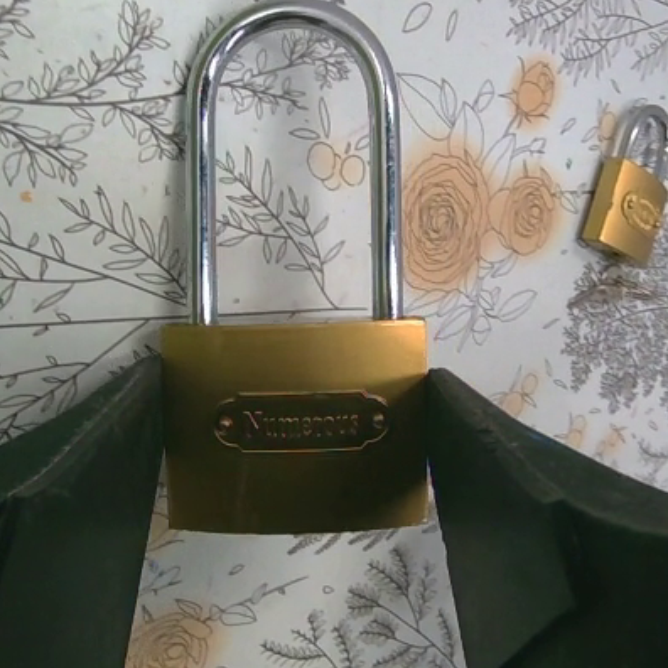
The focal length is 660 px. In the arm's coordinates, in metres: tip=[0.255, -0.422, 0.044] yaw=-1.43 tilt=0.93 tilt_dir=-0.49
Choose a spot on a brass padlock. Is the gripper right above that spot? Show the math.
Brass padlock: pixel (292, 422)
Going straight down, the gripper lands at: (294, 382)
Offset right in the picture: about -0.009 m
Offset up in the picture: about -0.004 m
Picture right, in the arm's axes = (cos(yaw), sin(yaw)) = (cos(-1.43), sin(-1.43)) = (0.140, -0.990)
Picture up, in the arm's axes = (-sin(yaw), cos(yaw)) = (0.990, 0.140)
Move = offset right * picture right + offset up * picture up = -0.009 * (0.140, -0.990) + (-0.004) * (0.990, 0.140) = (-0.005, 0.008) m
Goal = tip + move = (0.255, -0.422) + (-0.005, 0.008) = (0.250, -0.414) m
Distance to move = sqrt((-0.005)^2 + 0.008^2) = 0.009 m
Lined up (within 0.02 m)? 0.009 < 0.02, so yes
